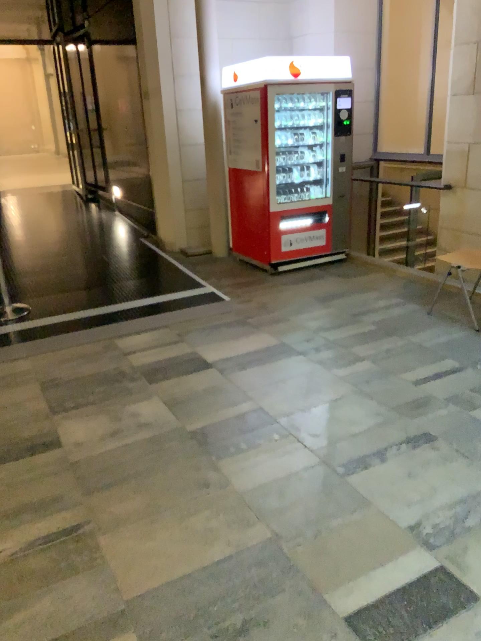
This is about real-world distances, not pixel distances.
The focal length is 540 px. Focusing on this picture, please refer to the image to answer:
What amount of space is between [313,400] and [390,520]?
1.01 m

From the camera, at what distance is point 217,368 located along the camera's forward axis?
355 cm

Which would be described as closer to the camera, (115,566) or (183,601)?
(183,601)

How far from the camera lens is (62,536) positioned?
7.04 ft

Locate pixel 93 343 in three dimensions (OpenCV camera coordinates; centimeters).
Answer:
(-112, 23, 407)

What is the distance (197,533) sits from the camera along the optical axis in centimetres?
212

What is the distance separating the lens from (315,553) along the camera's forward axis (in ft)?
6.54

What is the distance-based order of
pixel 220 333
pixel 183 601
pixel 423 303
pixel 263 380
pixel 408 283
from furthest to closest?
pixel 408 283 > pixel 423 303 > pixel 220 333 > pixel 263 380 > pixel 183 601

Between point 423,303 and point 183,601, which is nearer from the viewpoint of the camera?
point 183,601

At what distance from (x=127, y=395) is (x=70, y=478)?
32.0 inches

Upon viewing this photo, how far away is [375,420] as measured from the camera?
9.29ft

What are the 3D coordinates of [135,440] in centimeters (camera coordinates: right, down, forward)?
(-54, 66, 278)

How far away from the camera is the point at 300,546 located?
2.03 metres

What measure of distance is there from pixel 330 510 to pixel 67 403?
1.74m

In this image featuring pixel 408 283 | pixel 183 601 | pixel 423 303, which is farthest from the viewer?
pixel 408 283

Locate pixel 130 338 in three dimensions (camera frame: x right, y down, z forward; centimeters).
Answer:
(-84, 19, 412)

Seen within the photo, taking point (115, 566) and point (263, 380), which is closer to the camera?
point (115, 566)

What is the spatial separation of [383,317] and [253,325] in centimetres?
103

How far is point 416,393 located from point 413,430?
41 centimetres

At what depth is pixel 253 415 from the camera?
2957 mm

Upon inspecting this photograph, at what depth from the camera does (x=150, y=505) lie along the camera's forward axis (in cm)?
229

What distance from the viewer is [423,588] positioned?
1825 mm

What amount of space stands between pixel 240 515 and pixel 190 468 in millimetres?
420
